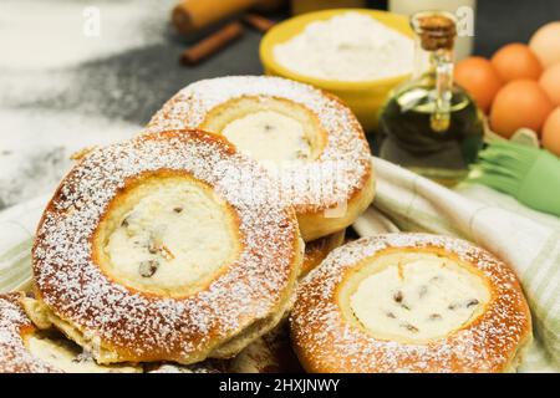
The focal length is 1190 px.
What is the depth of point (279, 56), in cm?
84.6
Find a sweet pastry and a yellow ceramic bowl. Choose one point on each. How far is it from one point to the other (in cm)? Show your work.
Sweet pastry: pixel (164, 250), depth ≈ 56.3 cm
Yellow ceramic bowl: pixel (342, 90), depth ≈ 79.3 cm
Offset across the image ≈ 13.7 cm
Depth offset = 79.3 - 56.3 = 23.0 cm
Distance = √(offset across the image² + depth offset²) = √(13.7² + 23.0²) = 26.8 cm
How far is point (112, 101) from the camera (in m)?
0.89
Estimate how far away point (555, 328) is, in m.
0.59
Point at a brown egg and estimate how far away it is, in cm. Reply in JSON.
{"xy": [519, 107], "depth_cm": 78.1}
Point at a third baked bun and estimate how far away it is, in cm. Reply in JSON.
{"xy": [410, 309], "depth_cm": 58.0}
